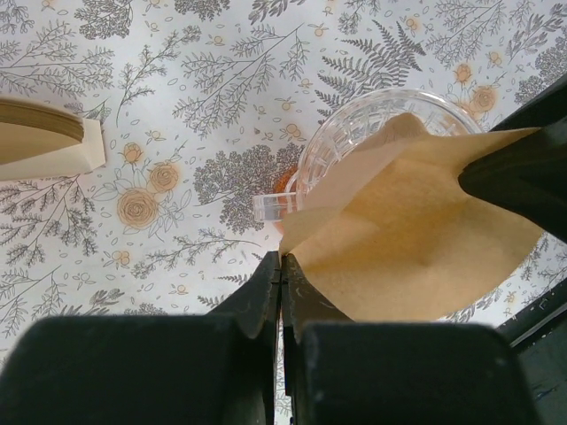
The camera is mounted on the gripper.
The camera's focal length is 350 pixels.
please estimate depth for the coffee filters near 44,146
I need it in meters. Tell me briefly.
Roughly 0.316 m.
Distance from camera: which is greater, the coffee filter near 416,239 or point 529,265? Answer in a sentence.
Point 529,265 is further away.
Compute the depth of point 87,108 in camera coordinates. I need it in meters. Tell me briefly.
0.338 m.
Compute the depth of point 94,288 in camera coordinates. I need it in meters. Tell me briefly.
0.343 m from the camera.
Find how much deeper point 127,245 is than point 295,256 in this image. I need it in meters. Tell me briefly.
Estimated 0.204 m.
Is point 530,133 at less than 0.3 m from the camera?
yep
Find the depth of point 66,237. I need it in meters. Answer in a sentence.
Its depth is about 0.338 m.
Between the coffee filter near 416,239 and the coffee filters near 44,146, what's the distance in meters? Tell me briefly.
Roughly 0.334 m.
